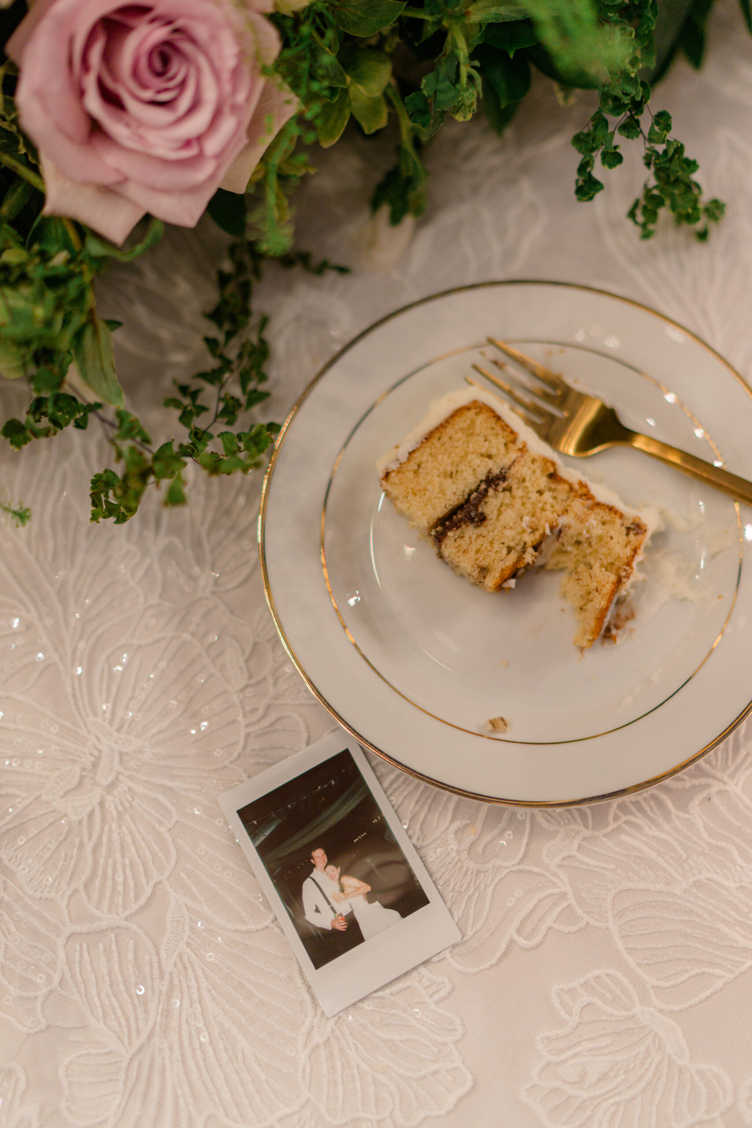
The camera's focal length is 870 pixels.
the polaroid photo seen at column 339, row 872_width: 53 millimeters
length (the polaroid photo seen at column 339, row 872): 85 millimeters
the slice of cake seen at column 513, row 506 est. width: 53 millimeters
depth of the slice of cake seen at column 513, row 506: 299 millimeters
